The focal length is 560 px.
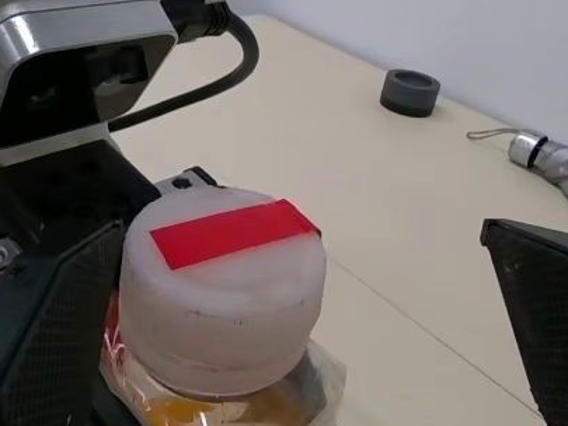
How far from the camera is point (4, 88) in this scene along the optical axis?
0.113 metres

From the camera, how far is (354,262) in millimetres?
402

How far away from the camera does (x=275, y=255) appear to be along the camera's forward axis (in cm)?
11.0

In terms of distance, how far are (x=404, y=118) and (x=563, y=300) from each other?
585 mm

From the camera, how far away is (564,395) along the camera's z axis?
83mm

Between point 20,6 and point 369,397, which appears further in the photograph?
point 369,397

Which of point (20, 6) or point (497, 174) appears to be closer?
point (20, 6)

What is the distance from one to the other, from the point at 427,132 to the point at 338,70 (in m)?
0.183

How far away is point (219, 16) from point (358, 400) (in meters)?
0.216

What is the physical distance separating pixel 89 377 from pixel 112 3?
8.4 cm

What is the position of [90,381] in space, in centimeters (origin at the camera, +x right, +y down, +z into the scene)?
(-2.9, 2.5, 8.2)

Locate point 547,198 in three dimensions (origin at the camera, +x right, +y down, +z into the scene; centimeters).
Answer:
(25.0, -1.5, 54.1)

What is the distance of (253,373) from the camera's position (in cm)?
11.0

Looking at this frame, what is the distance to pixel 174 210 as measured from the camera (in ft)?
0.384

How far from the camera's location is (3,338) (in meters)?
0.062

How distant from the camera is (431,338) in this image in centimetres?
35.0

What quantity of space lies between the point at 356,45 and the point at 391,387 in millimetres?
599

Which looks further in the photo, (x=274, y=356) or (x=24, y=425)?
(x=274, y=356)

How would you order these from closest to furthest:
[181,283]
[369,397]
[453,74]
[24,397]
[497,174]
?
[24,397], [181,283], [369,397], [497,174], [453,74]

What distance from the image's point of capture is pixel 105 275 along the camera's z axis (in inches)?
3.54

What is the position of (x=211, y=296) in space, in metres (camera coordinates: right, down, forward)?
(-0.013, 0.015, 0.100)

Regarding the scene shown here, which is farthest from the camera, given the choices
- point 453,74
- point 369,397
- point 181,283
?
point 453,74
